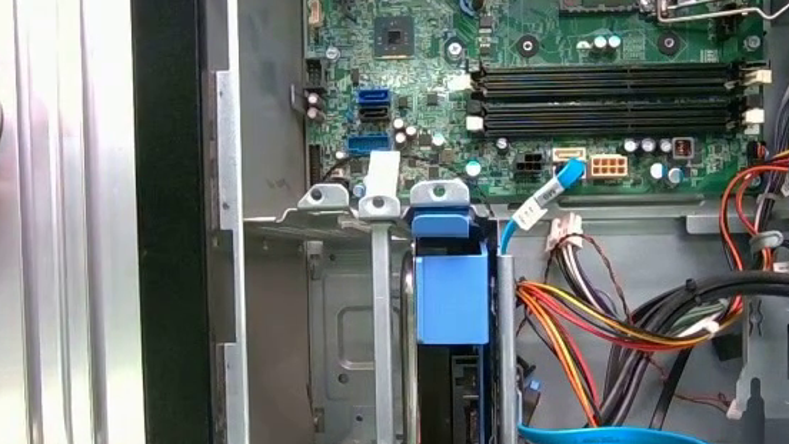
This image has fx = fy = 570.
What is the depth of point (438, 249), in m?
0.170
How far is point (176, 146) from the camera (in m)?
0.152
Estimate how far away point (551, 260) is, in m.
0.311
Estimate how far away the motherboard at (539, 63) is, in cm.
29.8
